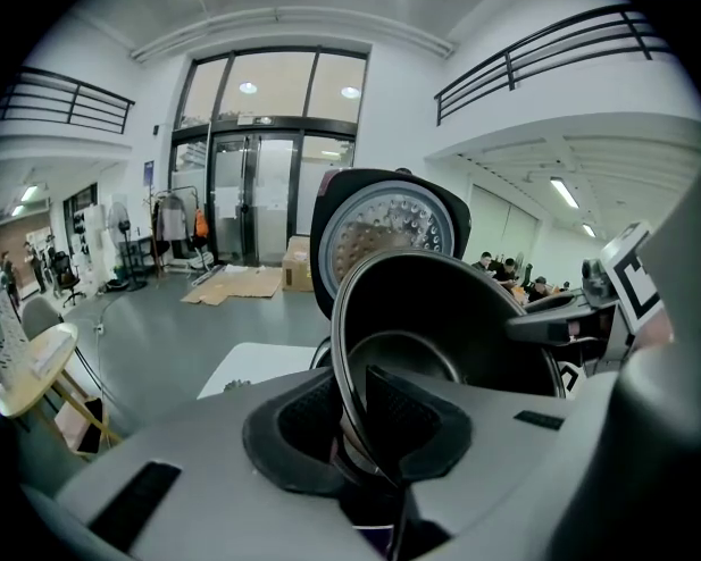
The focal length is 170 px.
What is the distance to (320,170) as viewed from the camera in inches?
102.18

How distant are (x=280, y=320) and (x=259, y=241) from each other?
5.930 ft

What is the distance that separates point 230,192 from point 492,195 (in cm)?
523.7

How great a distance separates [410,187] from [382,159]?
292.7cm

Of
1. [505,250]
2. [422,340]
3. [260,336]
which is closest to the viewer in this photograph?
[422,340]

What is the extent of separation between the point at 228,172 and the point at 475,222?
4.833m

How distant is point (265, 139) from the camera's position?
2.198m

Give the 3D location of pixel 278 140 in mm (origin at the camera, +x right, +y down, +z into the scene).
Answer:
(-1187, -2322, 2254)

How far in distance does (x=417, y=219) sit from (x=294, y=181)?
299.1 cm

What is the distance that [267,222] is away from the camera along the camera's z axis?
275.2 centimetres

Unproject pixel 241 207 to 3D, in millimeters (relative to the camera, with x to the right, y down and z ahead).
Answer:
(-1875, -1264, 2541)

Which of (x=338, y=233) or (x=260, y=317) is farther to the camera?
(x=260, y=317)

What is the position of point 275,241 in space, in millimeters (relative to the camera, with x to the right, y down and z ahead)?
(-1348, -707, 2906)

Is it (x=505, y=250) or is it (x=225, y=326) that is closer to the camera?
(x=225, y=326)

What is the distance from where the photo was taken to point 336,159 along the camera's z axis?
2553 mm

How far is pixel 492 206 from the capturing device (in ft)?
9.859

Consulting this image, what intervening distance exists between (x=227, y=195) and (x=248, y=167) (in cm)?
59.8

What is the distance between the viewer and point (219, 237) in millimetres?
2670

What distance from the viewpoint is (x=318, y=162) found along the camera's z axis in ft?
8.330

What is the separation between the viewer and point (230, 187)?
2381 mm

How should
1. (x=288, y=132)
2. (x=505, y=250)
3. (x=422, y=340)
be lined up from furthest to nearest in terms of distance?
(x=505, y=250), (x=288, y=132), (x=422, y=340)

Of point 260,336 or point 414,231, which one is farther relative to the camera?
point 260,336

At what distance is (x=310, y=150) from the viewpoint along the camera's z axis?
2439 millimetres
